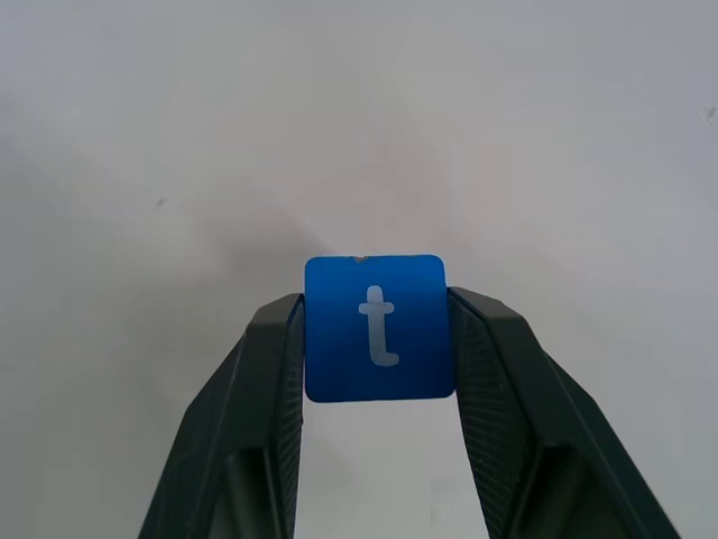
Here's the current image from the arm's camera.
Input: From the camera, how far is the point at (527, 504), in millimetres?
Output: roughly 63 mm
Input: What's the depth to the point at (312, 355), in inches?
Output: roughly 3.7 in
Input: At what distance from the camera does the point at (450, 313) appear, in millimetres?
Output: roughly 95 mm
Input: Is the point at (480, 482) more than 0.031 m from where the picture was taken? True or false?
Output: true
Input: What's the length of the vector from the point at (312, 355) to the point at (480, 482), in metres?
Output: roughly 0.040 m
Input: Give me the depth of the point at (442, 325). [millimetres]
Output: roughly 95 mm
